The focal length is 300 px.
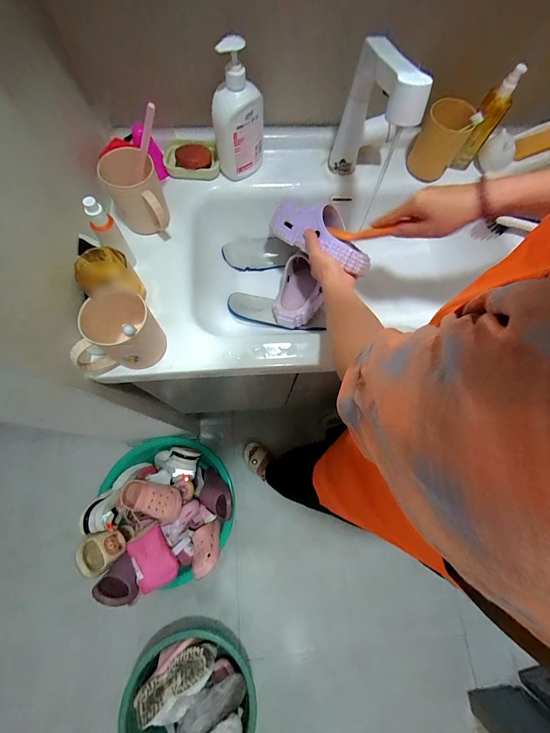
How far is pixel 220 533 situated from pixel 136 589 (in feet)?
0.904

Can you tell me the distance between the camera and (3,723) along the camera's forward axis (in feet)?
3.680

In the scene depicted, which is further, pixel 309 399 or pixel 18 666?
pixel 18 666

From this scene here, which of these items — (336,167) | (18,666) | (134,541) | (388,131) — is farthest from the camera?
(18,666)

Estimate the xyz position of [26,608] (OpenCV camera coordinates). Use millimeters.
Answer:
(-999, 974, 1188)

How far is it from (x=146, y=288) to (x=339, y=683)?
1.558 metres

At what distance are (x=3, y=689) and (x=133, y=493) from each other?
101.6 cm

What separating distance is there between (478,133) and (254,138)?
40.5 cm

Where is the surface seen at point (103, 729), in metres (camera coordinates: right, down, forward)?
(-0.717, 1.516, 1.234)

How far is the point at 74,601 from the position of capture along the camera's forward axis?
1.273 metres

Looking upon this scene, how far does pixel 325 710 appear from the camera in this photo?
3.588ft

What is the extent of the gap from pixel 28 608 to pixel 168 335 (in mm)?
1502

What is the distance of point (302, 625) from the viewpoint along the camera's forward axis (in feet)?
3.924

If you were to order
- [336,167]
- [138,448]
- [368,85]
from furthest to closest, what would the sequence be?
[138,448] → [336,167] → [368,85]

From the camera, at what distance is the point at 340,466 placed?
2.137 ft

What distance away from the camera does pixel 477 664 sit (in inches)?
45.20

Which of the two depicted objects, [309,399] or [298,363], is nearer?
[298,363]

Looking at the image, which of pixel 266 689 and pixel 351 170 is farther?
pixel 266 689

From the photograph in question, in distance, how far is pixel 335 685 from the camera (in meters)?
1.127

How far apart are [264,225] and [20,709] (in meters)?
1.972

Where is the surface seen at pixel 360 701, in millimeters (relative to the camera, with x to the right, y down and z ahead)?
(323, 1269, 1118)

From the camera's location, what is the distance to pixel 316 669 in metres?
1.142

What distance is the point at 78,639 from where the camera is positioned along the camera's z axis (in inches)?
50.52
